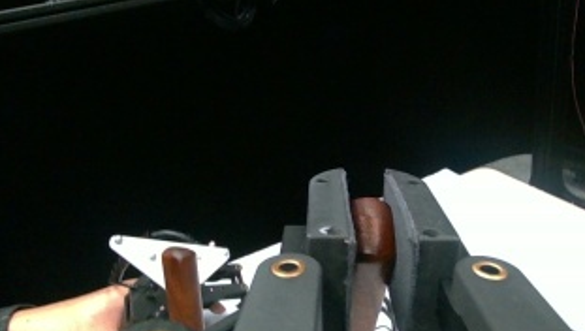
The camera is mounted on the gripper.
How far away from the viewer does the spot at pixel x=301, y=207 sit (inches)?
~46.2in
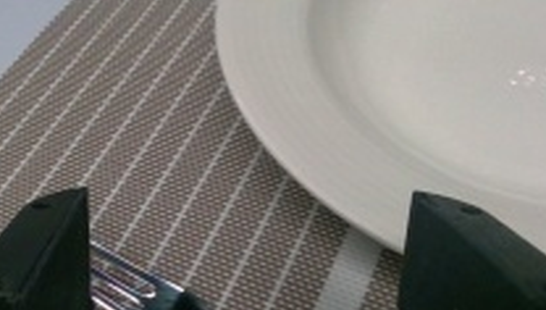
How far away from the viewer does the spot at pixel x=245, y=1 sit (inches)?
~7.7in
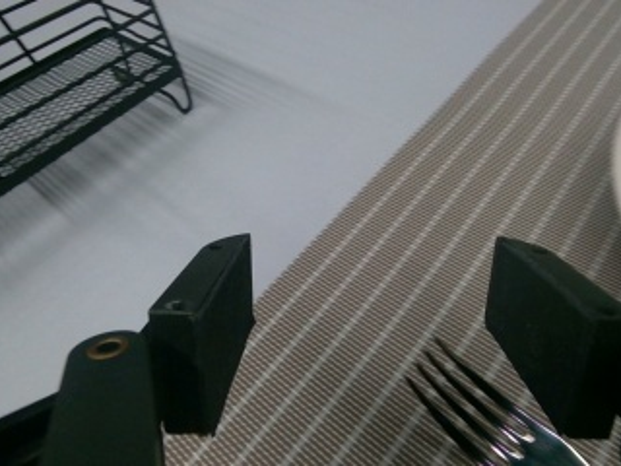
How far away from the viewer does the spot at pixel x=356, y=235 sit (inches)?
~7.4in
